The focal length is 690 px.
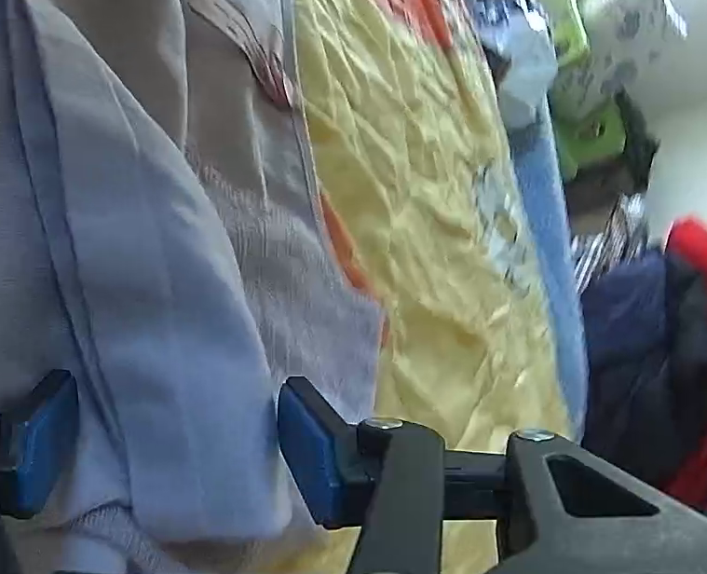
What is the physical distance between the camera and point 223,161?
215 millimetres

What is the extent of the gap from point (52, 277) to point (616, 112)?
2331 mm

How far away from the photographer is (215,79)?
0.215 m

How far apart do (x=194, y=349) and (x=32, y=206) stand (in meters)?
0.047

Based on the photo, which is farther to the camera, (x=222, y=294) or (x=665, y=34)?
(x=665, y=34)

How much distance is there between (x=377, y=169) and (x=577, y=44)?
1.721 metres

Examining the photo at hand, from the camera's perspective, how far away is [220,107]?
21.6 centimetres

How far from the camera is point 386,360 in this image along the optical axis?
0.969 feet

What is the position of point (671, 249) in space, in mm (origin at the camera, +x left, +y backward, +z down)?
(-764, -1531, -73)

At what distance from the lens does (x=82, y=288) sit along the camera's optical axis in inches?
5.37

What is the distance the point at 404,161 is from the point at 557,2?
187.1cm

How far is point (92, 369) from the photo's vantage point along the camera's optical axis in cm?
13.2

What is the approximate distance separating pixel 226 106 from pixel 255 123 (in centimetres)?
2.0

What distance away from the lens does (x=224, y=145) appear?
0.708 feet

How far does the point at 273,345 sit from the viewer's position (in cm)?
21.5

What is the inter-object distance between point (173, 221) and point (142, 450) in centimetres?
4.8

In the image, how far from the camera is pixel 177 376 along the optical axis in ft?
0.433

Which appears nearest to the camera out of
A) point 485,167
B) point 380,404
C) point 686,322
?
point 380,404

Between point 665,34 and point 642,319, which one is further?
point 665,34

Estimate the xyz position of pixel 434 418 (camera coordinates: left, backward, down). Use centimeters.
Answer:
(-4.0, -32.8, 6.3)

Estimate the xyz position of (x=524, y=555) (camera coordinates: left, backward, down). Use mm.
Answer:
(-19, -67, 28)

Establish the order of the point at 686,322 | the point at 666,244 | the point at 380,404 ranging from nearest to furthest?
the point at 380,404 < the point at 686,322 < the point at 666,244
